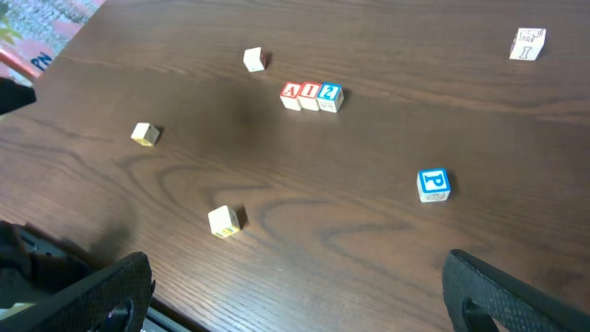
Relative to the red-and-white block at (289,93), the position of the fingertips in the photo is lower.
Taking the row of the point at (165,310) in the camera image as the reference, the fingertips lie above it.
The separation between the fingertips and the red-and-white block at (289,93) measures 40.2 cm.
